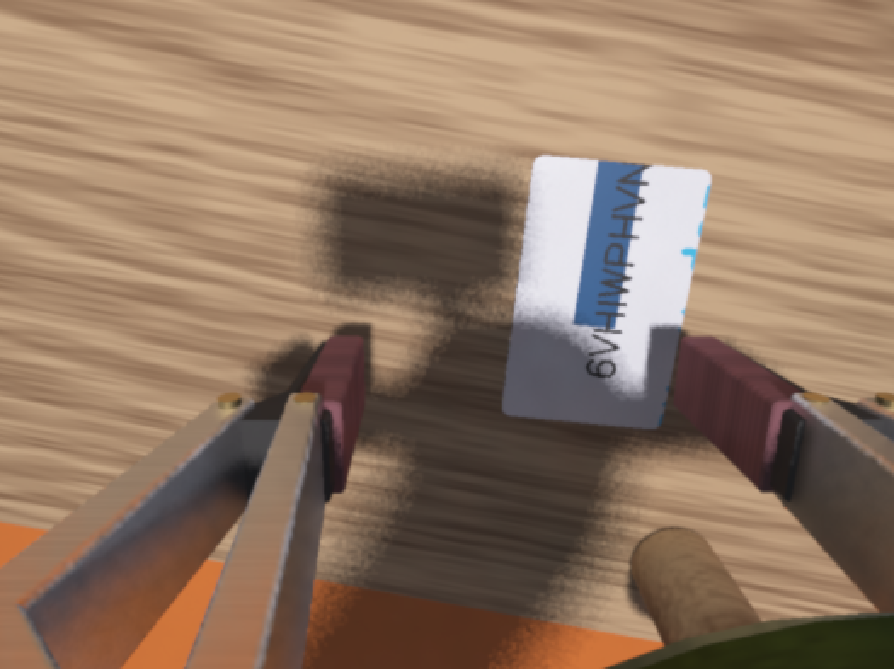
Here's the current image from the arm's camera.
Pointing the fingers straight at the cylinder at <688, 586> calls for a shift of 2.1 inches right and 2.7 inches down.
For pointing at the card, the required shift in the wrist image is up.
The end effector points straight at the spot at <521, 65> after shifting 0.1 inches right and 3.4 inches up.
